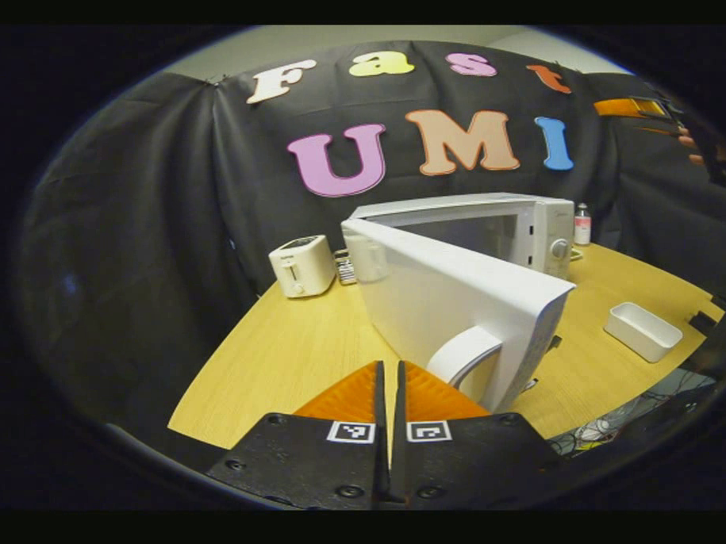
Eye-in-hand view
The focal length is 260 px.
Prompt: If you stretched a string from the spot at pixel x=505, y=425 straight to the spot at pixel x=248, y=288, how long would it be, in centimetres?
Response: Approx. 101.3 centimetres.

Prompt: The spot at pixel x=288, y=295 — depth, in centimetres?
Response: Approx. 68.4 centimetres.

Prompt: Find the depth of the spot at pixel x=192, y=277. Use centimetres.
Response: Approx. 69.0 centimetres.

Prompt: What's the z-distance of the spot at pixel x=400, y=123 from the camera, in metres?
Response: Approx. 0.666 metres.

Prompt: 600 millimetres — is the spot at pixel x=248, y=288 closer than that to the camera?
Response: No.

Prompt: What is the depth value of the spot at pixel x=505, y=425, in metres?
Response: Approx. 0.059 metres.

